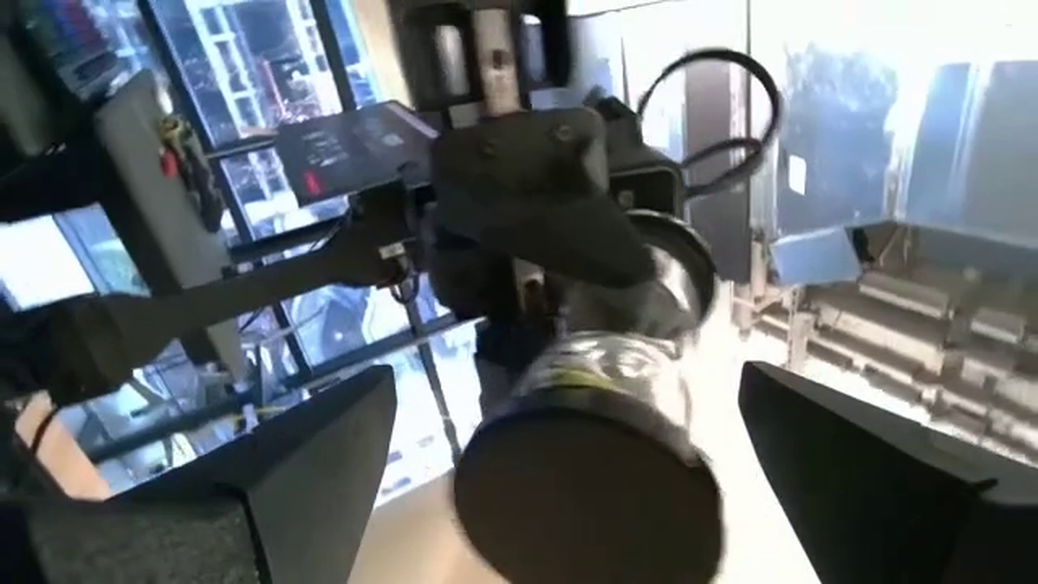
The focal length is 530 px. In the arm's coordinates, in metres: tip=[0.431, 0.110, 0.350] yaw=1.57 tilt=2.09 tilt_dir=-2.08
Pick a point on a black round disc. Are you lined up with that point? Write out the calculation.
Black round disc: at (589, 505)
Where the gripper would land if it went straight down: (579, 380)
Error right in the picture ≈ 0.024 m
Error up in the picture ≈ -0.008 m
Picture right, in the arm's axes = (cos(yaw), sin(yaw)) = (cos(1.57), sin(1.57)) = (0.001, 1.000)
Picture up, in the arm's axes = (-sin(yaw), cos(yaw)) = (-1.000, 0.001)
Move = error right · picture right + error up · picture up = 0.024 · (0.001, 1.000) + (-0.008) · (-1.000, 0.001) = (0.008, 0.024) m
Goal = tip + move = (0.431, 0.110) + (0.008, 0.024) = (0.439, 0.134) m
Distance to move = √(0.008² + 0.024²) = 0.025 m
Lined up (within 0.02 m)? 0.025 ≥ 0.02, so no
